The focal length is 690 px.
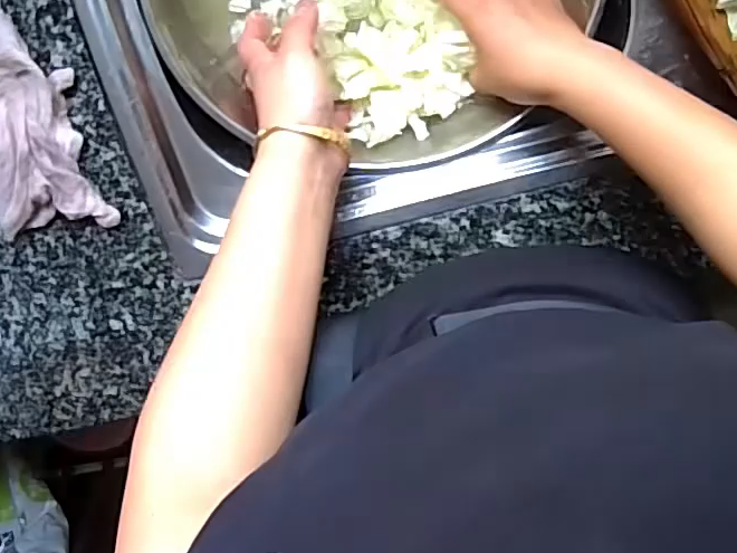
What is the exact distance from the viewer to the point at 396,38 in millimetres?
465

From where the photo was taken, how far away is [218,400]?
34.5 centimetres

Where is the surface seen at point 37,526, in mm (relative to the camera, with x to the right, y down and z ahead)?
(-601, 446, 1081)

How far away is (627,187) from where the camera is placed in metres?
0.474

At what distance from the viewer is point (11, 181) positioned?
0.432 m

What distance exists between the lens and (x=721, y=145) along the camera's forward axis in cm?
31.6

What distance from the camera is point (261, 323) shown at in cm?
36.1

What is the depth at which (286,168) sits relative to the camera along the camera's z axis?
394 millimetres

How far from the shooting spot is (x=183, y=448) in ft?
1.110

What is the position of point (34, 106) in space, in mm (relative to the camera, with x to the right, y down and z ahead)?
(-225, -114, 414)

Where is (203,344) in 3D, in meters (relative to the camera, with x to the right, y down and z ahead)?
(-0.089, 0.037, 0.363)

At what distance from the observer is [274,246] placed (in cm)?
38.3
